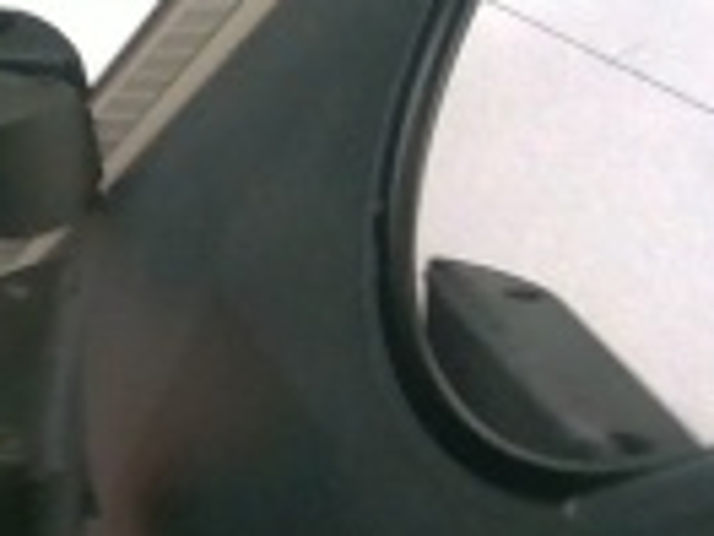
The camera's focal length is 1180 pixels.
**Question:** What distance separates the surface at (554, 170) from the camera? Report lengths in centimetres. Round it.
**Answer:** 23cm

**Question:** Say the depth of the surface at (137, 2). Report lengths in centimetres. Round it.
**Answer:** 32cm

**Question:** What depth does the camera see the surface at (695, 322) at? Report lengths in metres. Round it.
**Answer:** 0.20m

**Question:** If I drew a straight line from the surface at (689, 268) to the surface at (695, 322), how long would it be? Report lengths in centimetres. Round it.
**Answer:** 1cm

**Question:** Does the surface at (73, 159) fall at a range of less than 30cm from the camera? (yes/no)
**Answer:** yes

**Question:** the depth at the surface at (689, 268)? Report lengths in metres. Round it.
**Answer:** 0.21m

